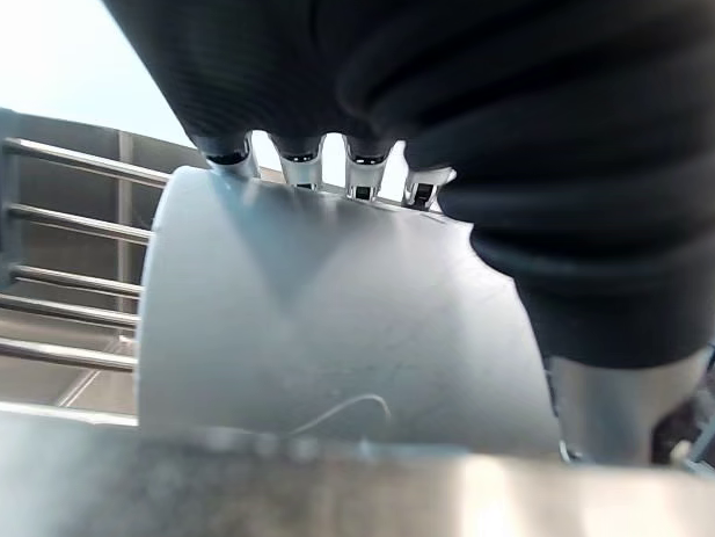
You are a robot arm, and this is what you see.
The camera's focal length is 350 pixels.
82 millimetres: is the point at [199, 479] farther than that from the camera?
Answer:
no
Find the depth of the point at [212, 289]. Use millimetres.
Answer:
92 millimetres
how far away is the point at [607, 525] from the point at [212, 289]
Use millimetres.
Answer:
100 millimetres
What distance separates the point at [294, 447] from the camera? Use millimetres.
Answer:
73 millimetres
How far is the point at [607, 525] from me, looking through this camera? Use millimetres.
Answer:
65 millimetres
